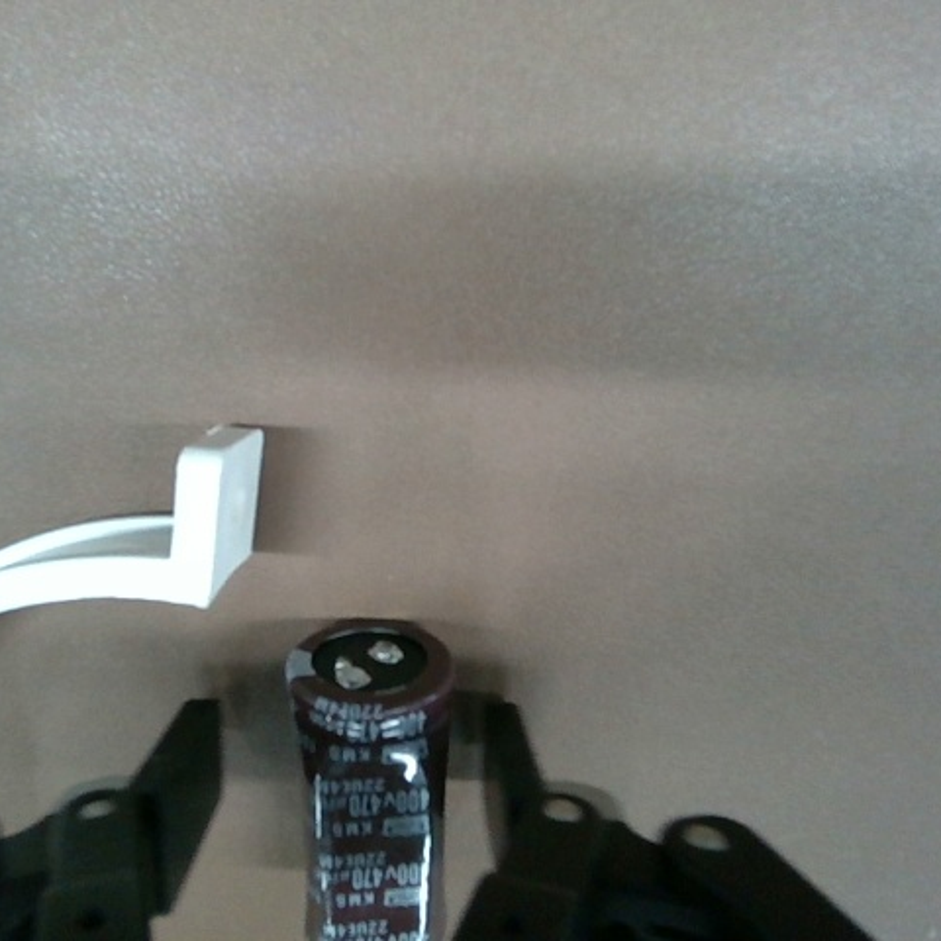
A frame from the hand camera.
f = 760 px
<question>Relative to where the hand is now, is the white curved bracket left or right?</question>
<answer>left</answer>
<question>Aligning with the dark brown capacitor. Lateral correction? Vertical correction in mm?</question>
<answer>right: 6 millimetres, up: 19 millimetres</answer>
